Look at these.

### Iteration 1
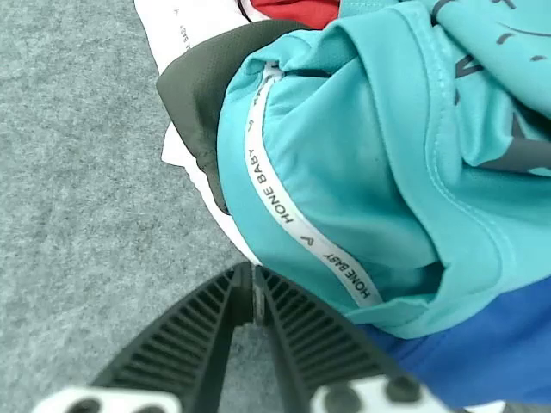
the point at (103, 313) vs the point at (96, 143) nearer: the point at (103, 313)
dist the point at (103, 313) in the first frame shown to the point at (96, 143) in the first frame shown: 79 mm

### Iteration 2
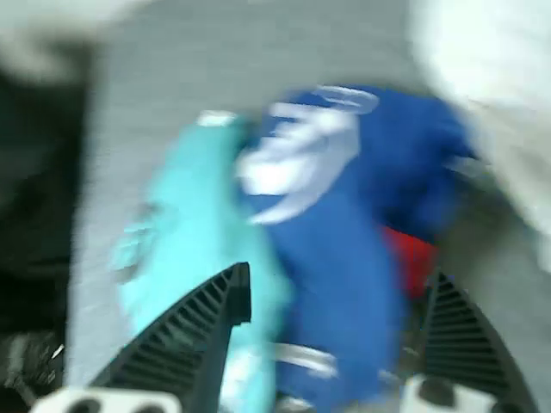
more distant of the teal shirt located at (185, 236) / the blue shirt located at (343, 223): the teal shirt
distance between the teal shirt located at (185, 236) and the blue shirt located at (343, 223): 115 mm

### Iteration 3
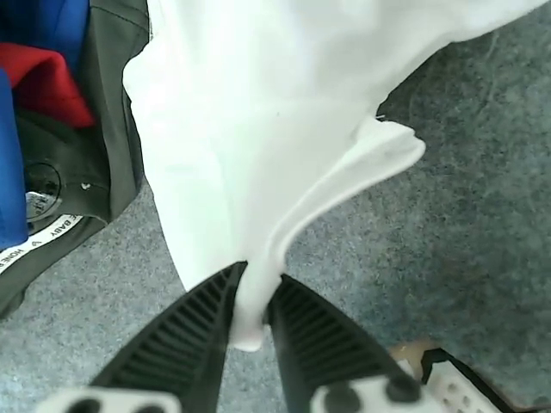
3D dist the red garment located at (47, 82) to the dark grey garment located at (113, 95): 31 mm

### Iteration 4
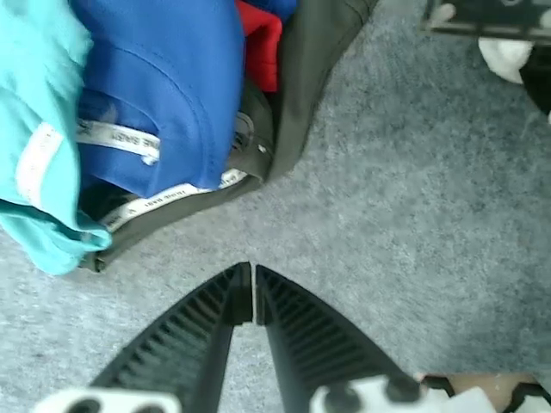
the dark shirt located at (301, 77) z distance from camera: 213 mm

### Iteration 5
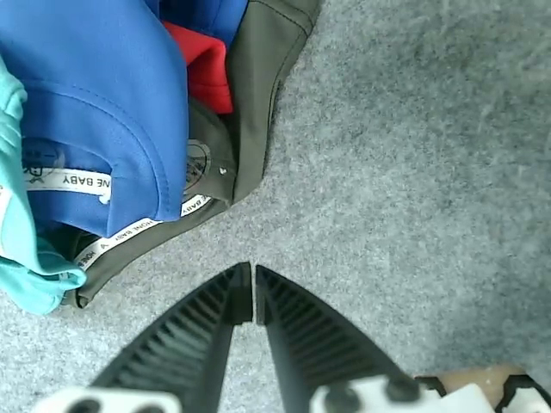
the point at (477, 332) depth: 233 mm

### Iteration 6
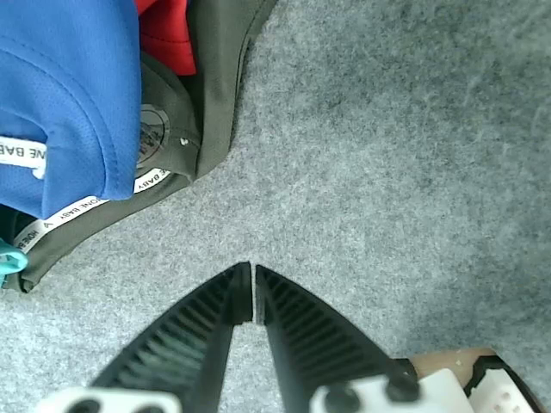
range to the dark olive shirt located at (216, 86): 193 mm
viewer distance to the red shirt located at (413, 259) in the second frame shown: 237 mm
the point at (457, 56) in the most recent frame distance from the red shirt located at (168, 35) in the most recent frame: 139 mm
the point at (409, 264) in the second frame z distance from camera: 238 mm
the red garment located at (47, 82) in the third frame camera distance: 196 mm
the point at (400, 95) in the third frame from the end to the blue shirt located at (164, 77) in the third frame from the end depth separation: 54 mm
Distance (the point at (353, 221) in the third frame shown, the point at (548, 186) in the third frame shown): 102 mm
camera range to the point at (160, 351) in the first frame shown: 90 mm
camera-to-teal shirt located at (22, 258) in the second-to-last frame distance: 173 mm
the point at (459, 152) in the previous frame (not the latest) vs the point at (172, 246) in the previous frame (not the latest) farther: the point at (172, 246) in the previous frame (not the latest)
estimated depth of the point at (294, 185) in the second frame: 231 mm
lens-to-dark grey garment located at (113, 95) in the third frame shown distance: 205 mm
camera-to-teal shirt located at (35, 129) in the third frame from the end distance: 158 mm
